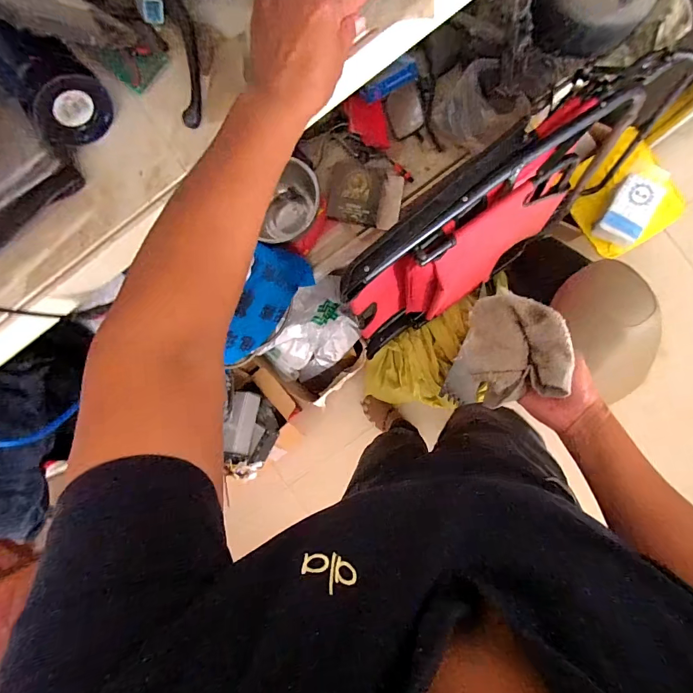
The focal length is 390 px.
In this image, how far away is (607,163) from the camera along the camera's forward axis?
1.19 meters

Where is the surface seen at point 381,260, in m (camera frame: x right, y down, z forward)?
(0.065, -0.154, 0.698)

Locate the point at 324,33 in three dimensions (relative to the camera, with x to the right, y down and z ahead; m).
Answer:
(-0.017, -0.256, 0.328)

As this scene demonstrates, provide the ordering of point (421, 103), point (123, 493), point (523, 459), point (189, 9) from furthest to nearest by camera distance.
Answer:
point (421, 103) > point (523, 459) > point (189, 9) > point (123, 493)

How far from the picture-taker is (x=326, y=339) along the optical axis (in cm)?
117.2

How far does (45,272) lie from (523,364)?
0.55m

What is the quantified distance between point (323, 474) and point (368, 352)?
0.52 m

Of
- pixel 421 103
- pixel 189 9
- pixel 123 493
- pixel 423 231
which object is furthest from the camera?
pixel 421 103

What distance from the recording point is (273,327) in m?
0.96

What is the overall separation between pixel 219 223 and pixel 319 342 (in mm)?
894

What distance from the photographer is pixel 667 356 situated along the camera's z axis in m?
1.50

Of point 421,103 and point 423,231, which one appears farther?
point 421,103

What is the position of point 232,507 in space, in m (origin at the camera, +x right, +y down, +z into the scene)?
(-0.335, 0.481, 1.159)

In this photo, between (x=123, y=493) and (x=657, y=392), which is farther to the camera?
(x=657, y=392)

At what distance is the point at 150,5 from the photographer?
0.39 m

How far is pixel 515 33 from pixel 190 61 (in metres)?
0.63

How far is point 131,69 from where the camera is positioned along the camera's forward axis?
1.413 feet

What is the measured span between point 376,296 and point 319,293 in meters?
0.20

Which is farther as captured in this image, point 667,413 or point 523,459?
point 667,413

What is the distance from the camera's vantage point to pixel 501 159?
720 mm

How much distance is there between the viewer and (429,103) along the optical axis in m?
0.93

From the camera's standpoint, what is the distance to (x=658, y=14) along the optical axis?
78.7cm

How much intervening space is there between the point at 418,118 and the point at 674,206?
2.888ft
